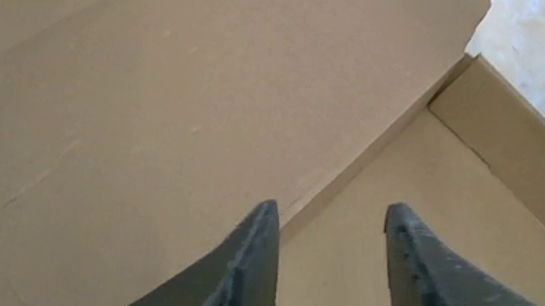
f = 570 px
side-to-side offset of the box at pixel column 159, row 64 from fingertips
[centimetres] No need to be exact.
Left: 9 centimeters
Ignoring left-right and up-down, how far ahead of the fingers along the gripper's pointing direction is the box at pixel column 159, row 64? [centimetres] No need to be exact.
14 centimeters
